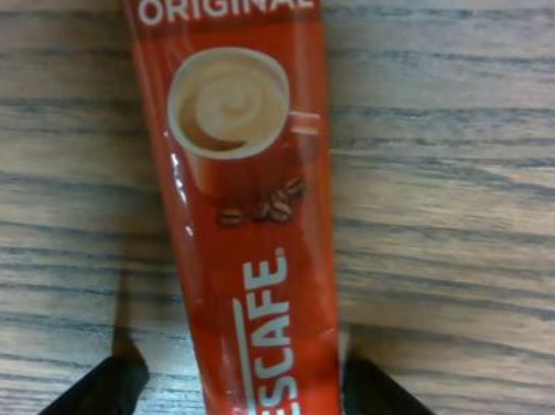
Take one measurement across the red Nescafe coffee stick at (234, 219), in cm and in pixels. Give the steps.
Real size ≈ 2.7 cm
Opposite edges: (170, 223), (331, 213)
Size in the image = √((331 − 170)² + (223 − 213)²) = 161 px
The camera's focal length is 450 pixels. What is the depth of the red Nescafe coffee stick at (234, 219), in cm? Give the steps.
Depth = focal length × real size ÷ size in the image = 450 × 2.7 ÷ 161 = 7.5 cm
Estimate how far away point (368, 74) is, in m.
0.075
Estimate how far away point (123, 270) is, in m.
0.088
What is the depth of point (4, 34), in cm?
7.3
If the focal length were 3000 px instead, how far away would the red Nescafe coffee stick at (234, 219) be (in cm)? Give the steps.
Depth = focal length × real size ÷ size in the image = 3000 × 2.7 ÷ 161 = 50.3 cm
